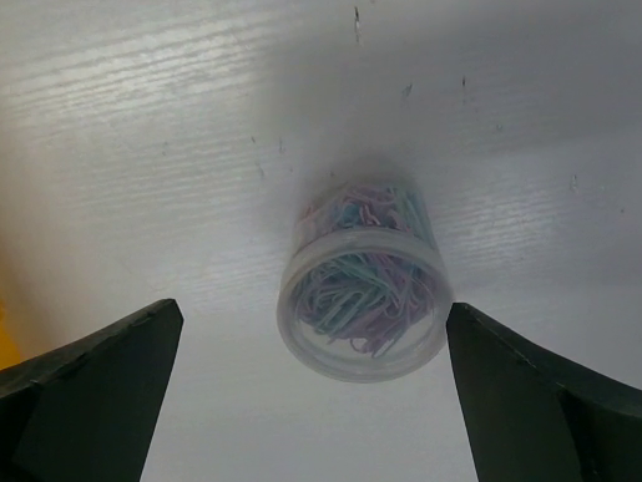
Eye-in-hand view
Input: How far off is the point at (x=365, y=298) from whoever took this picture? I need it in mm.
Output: approx. 163 mm
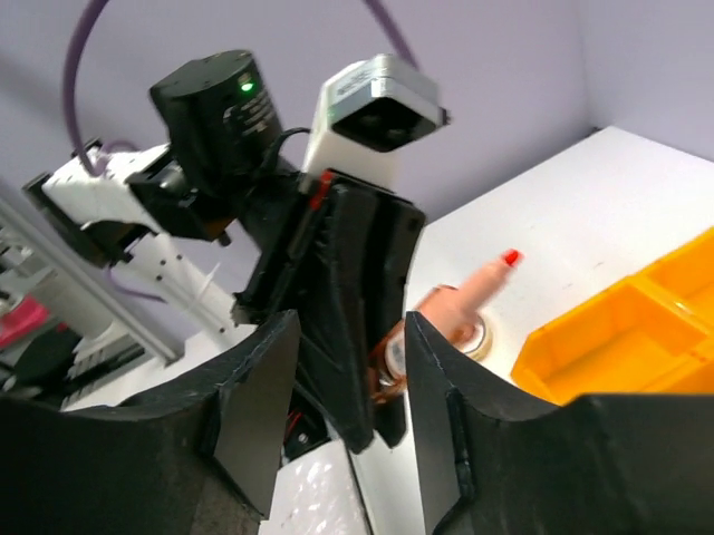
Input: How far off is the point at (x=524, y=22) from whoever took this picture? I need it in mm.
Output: approx. 778 mm
